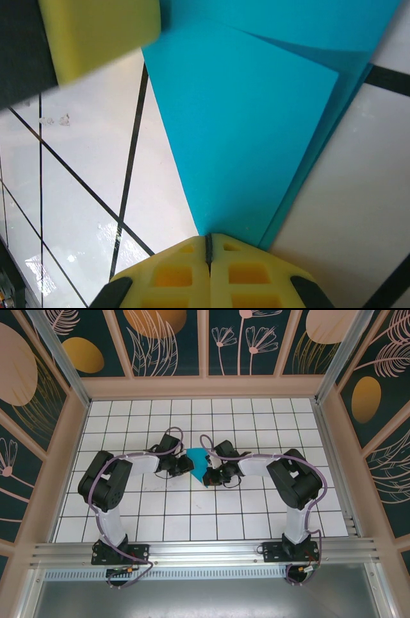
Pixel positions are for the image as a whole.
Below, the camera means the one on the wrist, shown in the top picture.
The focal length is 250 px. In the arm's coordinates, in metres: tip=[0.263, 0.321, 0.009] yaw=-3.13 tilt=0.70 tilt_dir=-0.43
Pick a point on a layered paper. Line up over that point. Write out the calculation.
Layered paper: pixel (256, 128)
Spot straight below the gripper: (213, 248)
Offset right in the image ≈ 0.019 m
Offset up in the image ≈ 0.045 m
Image right, in the arm's axes = (cos(yaw), sin(yaw)) = (cos(-3.13), sin(-3.13)) = (-1.000, -0.012)
Image up, in the arm's axes = (-sin(yaw), cos(yaw)) = (0.012, -1.000)
Move = offset right × image right + offset up × image up = 0.019 × (-1.000, -0.012) + 0.045 × (0.012, -1.000) = (-0.018, -0.045) m
Target = tip + move = (0.263, 0.321) + (-0.018, -0.045) = (0.245, 0.276) m
Length of the move = √((-0.018)² + (-0.045)²) = 0.048 m
Lined up before the move (within 0.02 m)? 0.048 ≥ 0.02, so no
